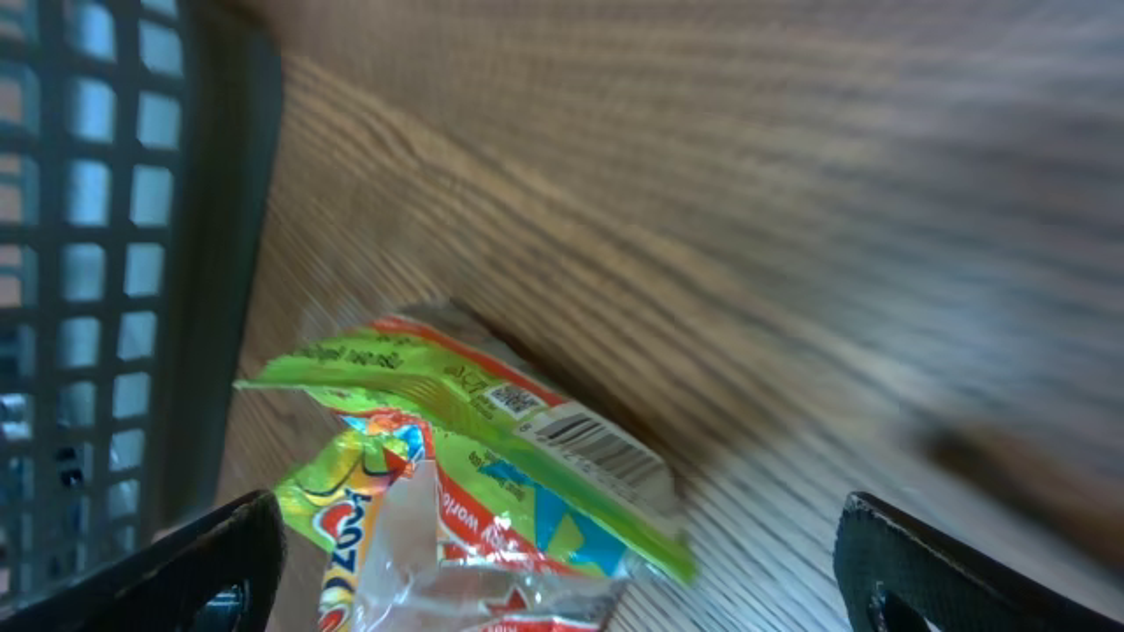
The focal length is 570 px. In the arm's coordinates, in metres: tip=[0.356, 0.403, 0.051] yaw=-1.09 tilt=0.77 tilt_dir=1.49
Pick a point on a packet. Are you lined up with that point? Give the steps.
Packet: pixel (399, 367)
Going straight down, the gripper lands at: (705, 449)
Gap right in the image ≈ -0.067 m
Gap up in the image ≈ 0.018 m
Image right, in the arm's axes = (cos(yaw), sin(yaw)) = (cos(-1.09), sin(-1.09)) = (0.462, -0.887)
Image up, in the arm's axes = (-sin(yaw), cos(yaw)) = (0.887, 0.462)
Move = gap right · image right + gap up · image up = -0.067 · (0.462, -0.887) + 0.018 · (0.887, 0.462) = (-0.015, 0.068) m
Goal = tip + move = (0.356, 0.403) + (-0.015, 0.068) = (0.341, 0.471) m
Distance to move = √((-0.015)² + 0.068²) = 0.070 m
Lined up (within 0.02 m)? 0.070 ≥ 0.02, so no
